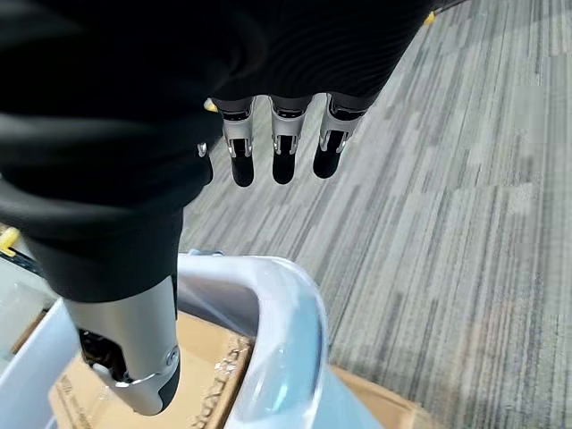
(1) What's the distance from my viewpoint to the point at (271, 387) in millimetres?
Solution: 83 mm
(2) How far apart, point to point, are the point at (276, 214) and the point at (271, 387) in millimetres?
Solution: 968 mm
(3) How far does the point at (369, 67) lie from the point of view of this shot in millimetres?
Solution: 80 mm
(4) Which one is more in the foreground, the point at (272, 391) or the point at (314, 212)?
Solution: the point at (272, 391)
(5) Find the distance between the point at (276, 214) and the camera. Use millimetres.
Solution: 1047 mm
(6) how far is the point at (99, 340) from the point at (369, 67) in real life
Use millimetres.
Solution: 101 mm
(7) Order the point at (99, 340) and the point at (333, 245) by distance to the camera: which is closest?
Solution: the point at (99, 340)
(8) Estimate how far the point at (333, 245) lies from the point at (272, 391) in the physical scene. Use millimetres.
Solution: 717 mm
